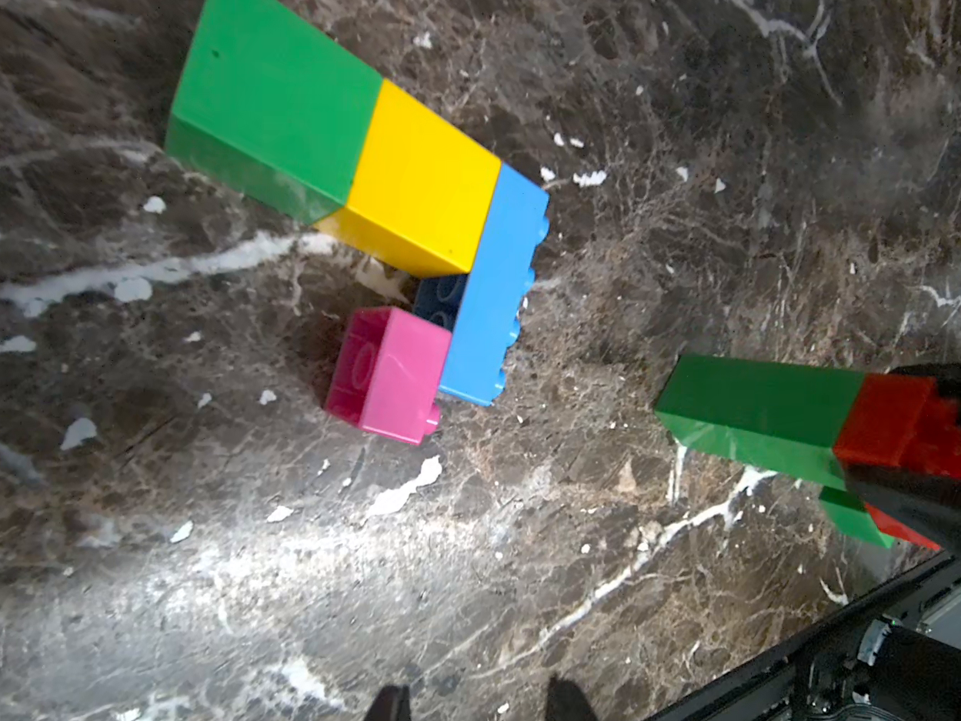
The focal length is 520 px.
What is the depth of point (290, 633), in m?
0.165
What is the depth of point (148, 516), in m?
0.140
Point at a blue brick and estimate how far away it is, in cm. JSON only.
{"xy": [486, 320], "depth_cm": 15.2}
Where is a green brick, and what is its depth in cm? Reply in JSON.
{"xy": [276, 95], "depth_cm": 11.5}
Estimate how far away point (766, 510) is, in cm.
31.2
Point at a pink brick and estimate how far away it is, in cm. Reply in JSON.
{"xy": [394, 352], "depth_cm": 13.8}
